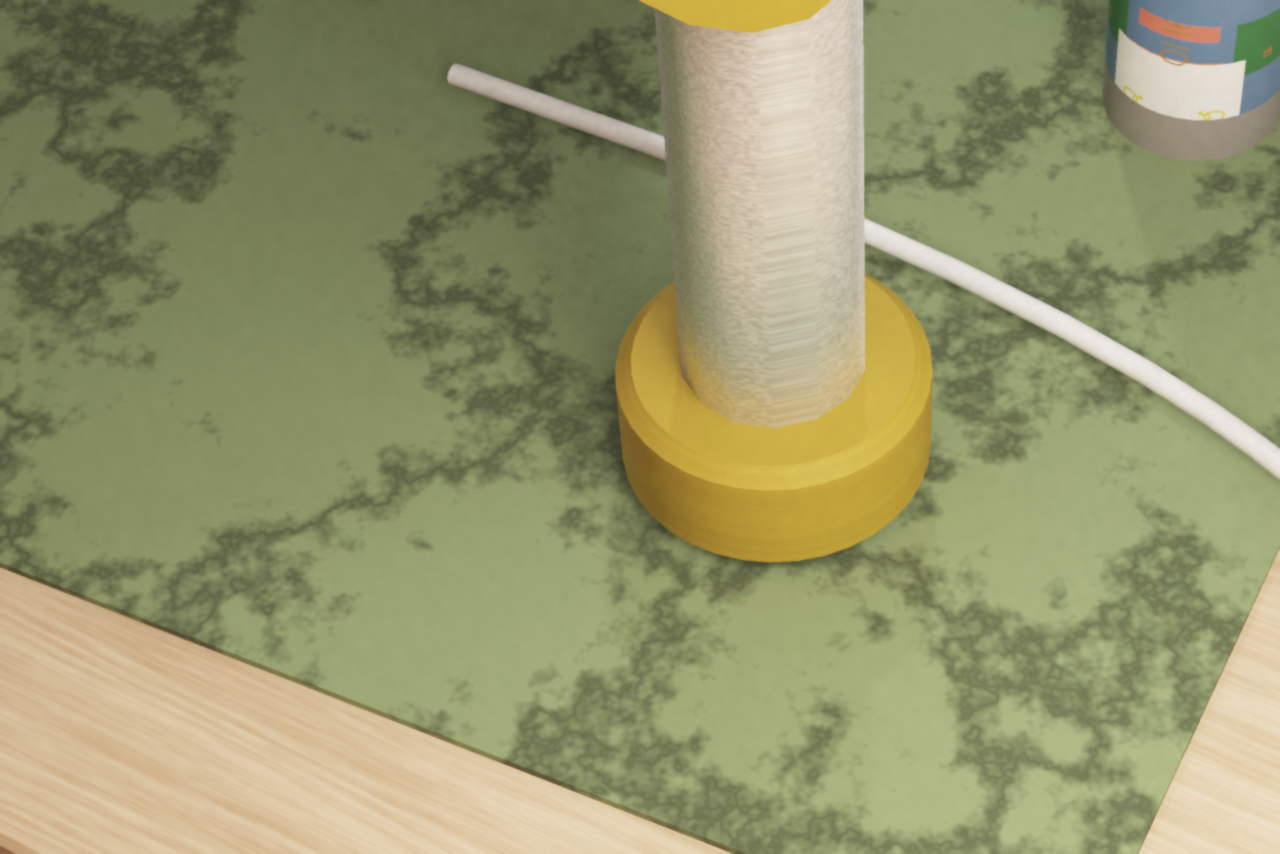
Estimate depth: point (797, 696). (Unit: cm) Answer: 71.8
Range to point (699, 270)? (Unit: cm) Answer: 69.5
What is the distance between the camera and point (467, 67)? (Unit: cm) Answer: 85.7
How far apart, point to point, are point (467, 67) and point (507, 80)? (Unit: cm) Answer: 1.2
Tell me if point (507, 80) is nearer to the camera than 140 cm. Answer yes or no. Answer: Yes.
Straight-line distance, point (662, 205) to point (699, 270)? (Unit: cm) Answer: 13.2
